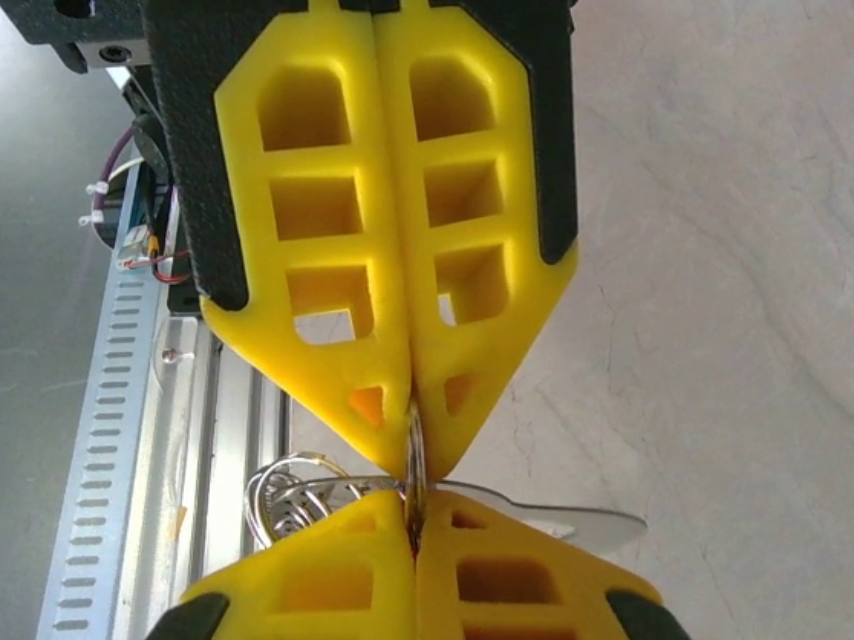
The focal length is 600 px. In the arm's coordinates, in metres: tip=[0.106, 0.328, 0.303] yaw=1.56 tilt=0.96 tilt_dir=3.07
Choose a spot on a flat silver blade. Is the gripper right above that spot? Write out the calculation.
Flat silver blade: at (565, 515)
Going straight down, the gripper lands at: (371, 604)
Gap right in the picture: about 0.119 m
Gap up in the picture: about 0.049 m
Picture right, in the arm's axes = (cos(yaw), sin(yaw)) = (cos(1.56), sin(1.56)) = (0.011, 1.000)
Picture up, in the arm's axes = (-sin(yaw), cos(yaw)) = (-1.000, 0.011)
Move = gap right * picture right + gap up * picture up = 0.119 * (0.011, 1.000) + 0.049 * (-1.000, 0.011) = (-0.048, 0.120) m
Target = tip + move = (0.106, 0.328) + (-0.048, 0.120) = (0.058, 0.448) m
Distance to move = sqrt((-0.048)^2 + 0.120^2) = 0.129 m
Lined up (within 0.02 m)? 0.129 >= 0.02, so no
